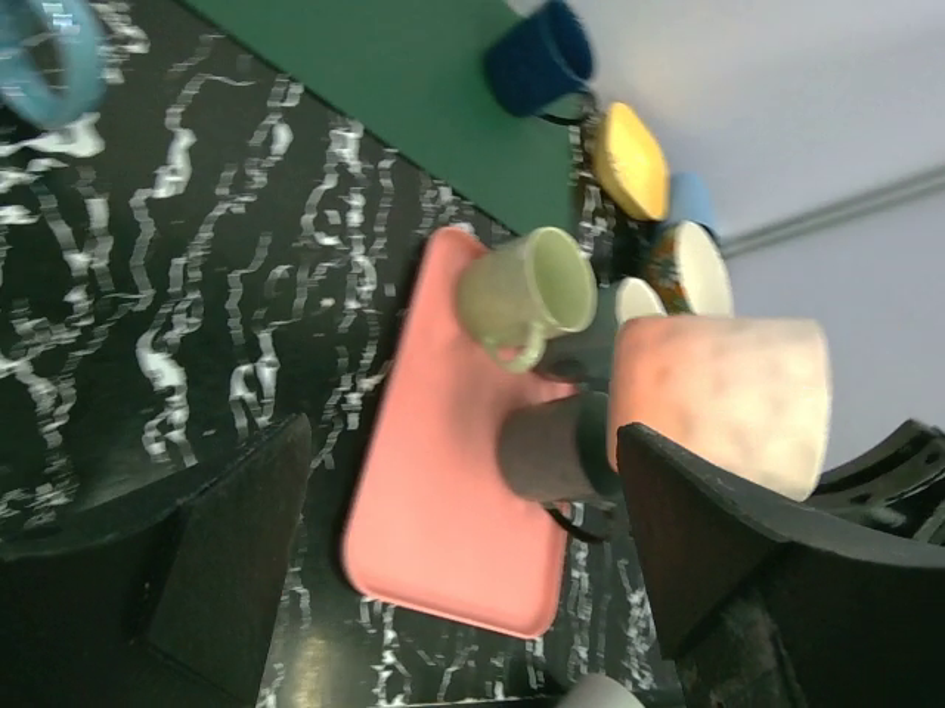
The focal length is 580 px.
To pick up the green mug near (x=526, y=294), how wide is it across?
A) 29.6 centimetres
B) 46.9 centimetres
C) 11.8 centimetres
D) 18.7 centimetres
C

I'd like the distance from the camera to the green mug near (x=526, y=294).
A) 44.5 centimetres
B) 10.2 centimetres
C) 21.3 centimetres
A

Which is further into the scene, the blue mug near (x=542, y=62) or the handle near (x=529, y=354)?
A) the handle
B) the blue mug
B

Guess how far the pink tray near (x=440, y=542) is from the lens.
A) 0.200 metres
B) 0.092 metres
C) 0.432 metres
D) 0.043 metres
C

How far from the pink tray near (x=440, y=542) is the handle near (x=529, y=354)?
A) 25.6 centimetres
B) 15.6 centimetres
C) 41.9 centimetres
B

